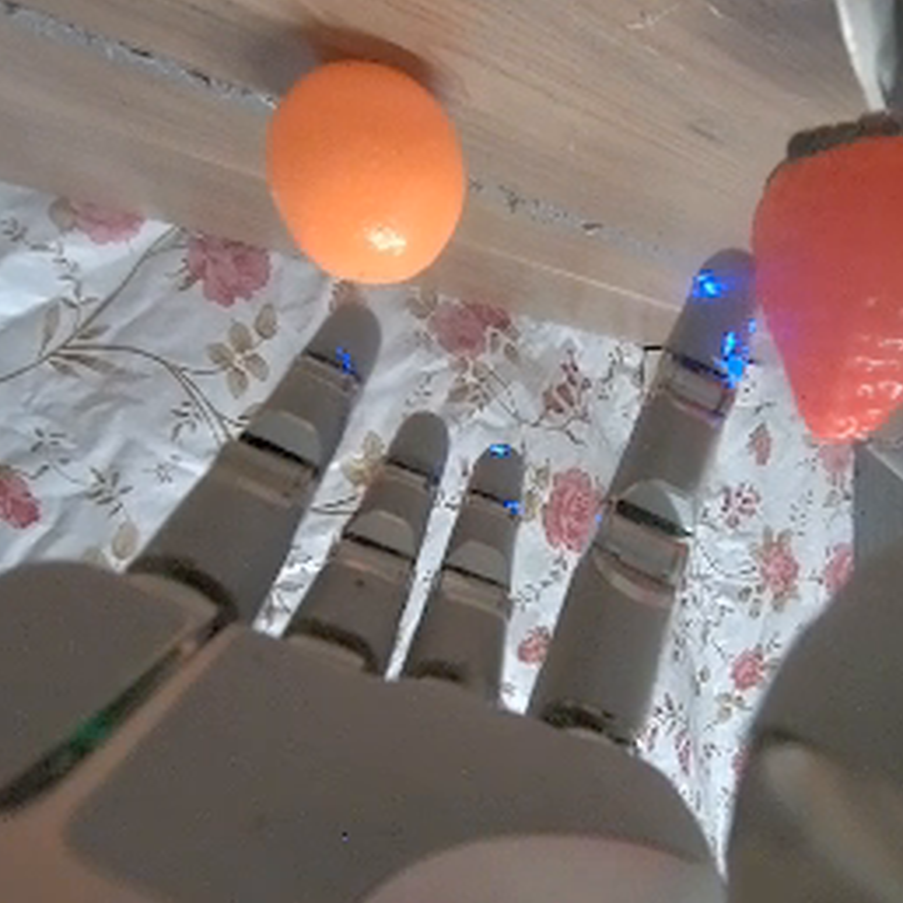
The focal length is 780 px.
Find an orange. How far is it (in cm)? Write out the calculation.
Location: (365, 155)
Endpoints: (271, 171), (463, 171)
Apparent size = 463 - 271 = 192 px
True size ≈ 6.8 cm
Depth = focal length · true size / apparent size = 780 · 6.8 / 192 = 27.6 cm
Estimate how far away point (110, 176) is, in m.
0.457
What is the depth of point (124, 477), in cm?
54.2
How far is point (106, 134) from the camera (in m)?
0.387
